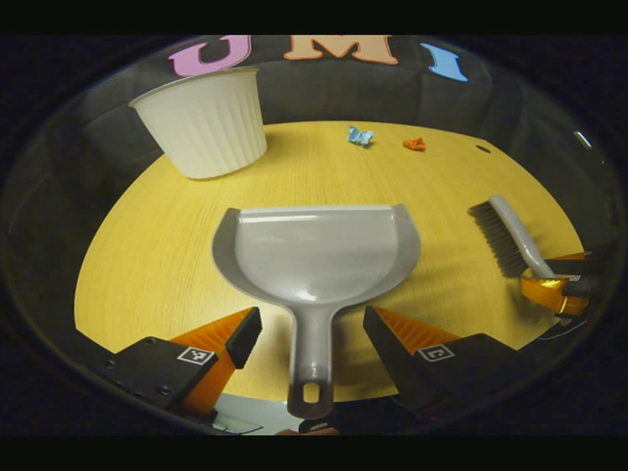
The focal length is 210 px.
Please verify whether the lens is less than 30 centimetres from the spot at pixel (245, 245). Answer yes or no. yes
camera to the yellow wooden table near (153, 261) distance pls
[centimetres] 17.6 centimetres
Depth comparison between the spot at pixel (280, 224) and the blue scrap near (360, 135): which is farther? the blue scrap near (360, 135)
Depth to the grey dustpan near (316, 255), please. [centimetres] 17.7 centimetres
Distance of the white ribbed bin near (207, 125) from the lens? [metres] 0.193 metres
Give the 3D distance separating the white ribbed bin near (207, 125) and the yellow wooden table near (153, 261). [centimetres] 18.8 centimetres
